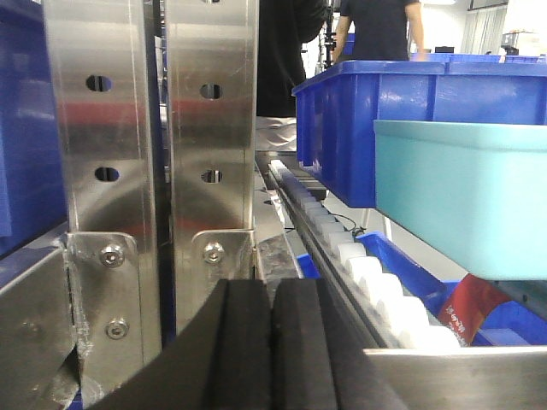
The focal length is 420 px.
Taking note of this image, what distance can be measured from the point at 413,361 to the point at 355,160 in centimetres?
34.1

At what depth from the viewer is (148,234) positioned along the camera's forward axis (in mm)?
254

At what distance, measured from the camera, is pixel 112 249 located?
0.26 metres

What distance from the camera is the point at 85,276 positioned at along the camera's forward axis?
26.1 cm

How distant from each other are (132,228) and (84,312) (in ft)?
0.21

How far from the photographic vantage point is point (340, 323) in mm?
92

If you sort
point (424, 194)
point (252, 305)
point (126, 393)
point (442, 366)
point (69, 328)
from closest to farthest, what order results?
point (126, 393), point (252, 305), point (442, 366), point (69, 328), point (424, 194)

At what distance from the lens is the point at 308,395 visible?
0.07 meters

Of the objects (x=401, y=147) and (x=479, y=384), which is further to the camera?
(x=401, y=147)

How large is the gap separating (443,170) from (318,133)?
0.35 m

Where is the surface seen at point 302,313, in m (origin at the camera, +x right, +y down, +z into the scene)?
(0.009, 0.028, 0.094)

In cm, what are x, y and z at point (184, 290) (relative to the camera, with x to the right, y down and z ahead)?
(-5.1, 6.7, 27.2)

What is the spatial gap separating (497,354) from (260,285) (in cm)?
13.7

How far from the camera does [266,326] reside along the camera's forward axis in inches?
3.62

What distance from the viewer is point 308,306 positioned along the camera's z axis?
0.10 metres

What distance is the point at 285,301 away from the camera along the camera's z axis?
9.8 cm

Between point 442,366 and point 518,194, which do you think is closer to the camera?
point 442,366

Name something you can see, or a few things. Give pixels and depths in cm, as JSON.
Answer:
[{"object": "blue bin", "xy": [467, 196], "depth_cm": 30.3}, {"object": "tub", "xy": [367, 120], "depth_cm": 49.5}]
